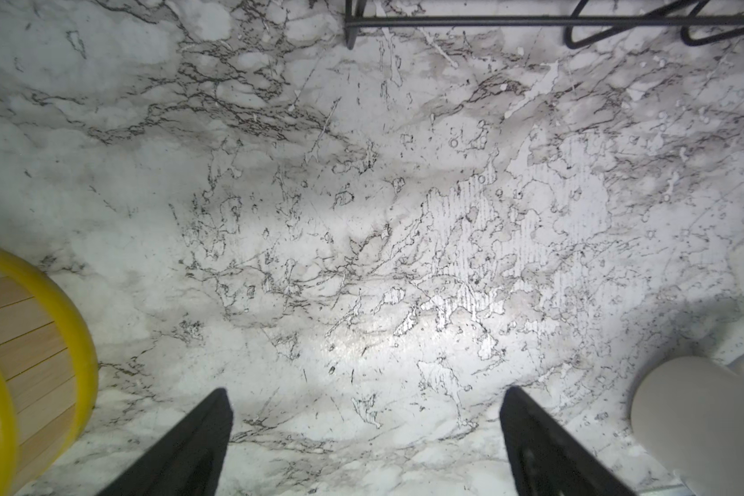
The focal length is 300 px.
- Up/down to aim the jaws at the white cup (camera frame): down
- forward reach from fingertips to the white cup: 60 mm
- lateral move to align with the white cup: 223 mm to the right
